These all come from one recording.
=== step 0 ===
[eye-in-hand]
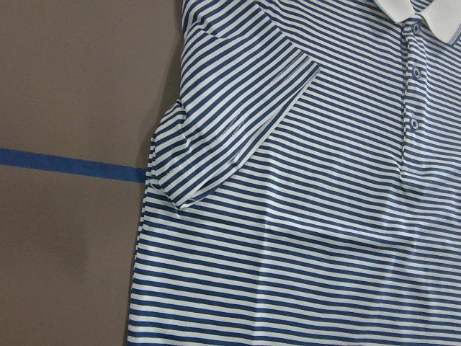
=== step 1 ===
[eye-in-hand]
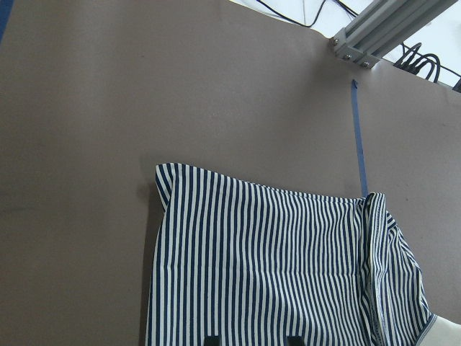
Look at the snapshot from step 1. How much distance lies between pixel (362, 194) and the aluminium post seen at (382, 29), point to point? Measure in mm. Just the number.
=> 204
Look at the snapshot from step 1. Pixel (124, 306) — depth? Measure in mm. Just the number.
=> 262
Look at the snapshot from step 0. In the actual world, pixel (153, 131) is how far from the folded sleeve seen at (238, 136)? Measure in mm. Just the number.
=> 62
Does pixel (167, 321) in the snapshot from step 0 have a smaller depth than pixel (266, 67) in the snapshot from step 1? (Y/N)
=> Y.
